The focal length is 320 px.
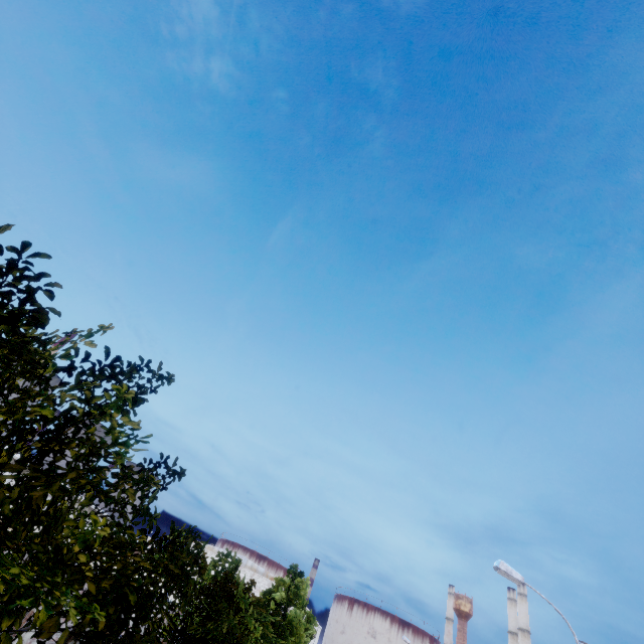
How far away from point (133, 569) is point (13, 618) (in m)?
0.88

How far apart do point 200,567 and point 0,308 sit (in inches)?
509

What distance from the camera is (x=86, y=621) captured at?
10.7 ft

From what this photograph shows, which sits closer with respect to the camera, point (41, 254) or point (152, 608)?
point (41, 254)

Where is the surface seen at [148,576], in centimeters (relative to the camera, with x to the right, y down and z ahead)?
(-173, 254, 321)

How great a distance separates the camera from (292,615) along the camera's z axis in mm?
23422

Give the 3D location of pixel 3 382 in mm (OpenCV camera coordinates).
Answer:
(-2712, 518, 2742)

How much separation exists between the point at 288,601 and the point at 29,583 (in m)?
28.3

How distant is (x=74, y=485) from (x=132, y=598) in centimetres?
144

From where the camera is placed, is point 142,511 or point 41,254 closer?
point 41,254

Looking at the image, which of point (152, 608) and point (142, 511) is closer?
point (142, 511)

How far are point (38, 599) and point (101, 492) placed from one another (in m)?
0.98

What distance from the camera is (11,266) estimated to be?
318 cm

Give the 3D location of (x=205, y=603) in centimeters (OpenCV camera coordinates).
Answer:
(-404, 977, 1119)

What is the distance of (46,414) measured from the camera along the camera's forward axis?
3.56 m

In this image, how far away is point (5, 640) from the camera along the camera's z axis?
3.38 meters

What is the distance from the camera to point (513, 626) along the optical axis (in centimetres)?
7369

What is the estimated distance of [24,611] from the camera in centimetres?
360

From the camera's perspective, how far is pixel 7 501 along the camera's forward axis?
3.63 metres

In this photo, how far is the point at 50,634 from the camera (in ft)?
10.0

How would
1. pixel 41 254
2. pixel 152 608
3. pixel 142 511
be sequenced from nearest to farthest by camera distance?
pixel 41 254, pixel 142 511, pixel 152 608

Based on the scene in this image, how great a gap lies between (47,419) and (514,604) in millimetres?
109605

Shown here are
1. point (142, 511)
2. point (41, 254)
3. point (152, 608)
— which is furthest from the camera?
point (152, 608)
